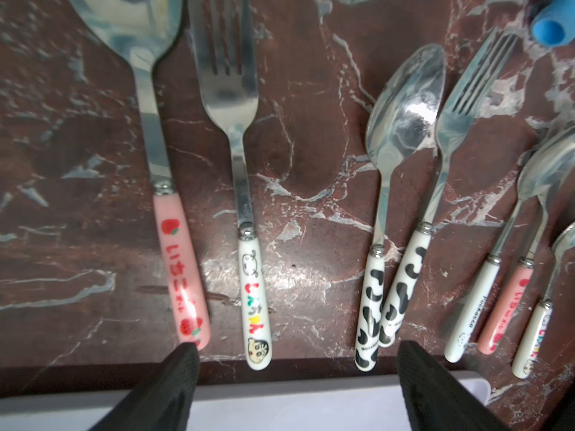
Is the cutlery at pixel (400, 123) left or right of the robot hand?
right
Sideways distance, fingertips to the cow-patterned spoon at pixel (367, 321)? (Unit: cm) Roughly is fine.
4 cm right
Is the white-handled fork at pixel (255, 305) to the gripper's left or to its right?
left
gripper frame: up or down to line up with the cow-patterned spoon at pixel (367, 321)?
down
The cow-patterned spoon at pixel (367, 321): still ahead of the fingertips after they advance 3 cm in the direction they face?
yes
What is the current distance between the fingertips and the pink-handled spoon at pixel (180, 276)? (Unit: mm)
60 mm
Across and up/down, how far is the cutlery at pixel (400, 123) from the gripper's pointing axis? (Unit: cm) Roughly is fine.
5 cm right / 7 cm up
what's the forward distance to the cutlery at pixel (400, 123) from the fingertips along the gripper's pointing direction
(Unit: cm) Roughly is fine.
6 cm
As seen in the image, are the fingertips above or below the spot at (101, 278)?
below
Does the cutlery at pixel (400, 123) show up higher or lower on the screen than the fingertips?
higher
